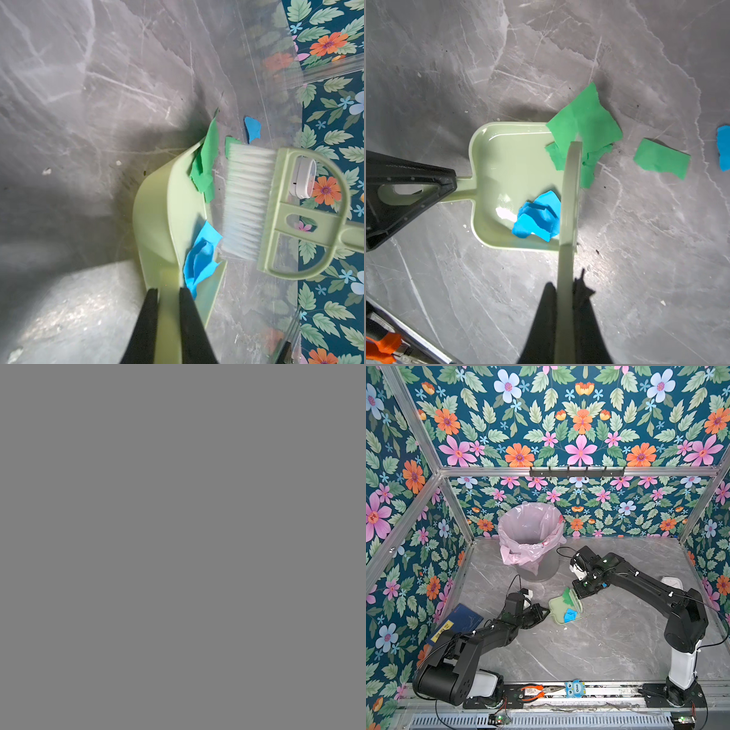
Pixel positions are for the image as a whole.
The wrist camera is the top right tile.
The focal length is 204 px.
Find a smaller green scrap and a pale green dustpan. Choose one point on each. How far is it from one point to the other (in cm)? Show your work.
Smaller green scrap: at (660, 155), depth: about 19.5 cm
Pale green dustpan: at (507, 163), depth: about 22.8 cm
Offset in the image plane: about 15.4 cm
Depth offset = 22.8 - 19.5 = 3.3 cm
Straight-line distance = sqrt(offset in the image plane^2 + depth offset^2) = sqrt(15.4^2 + 3.3^2) = 15.7 cm
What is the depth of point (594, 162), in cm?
20.9
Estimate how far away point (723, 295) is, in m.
0.204
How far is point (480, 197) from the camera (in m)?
0.225
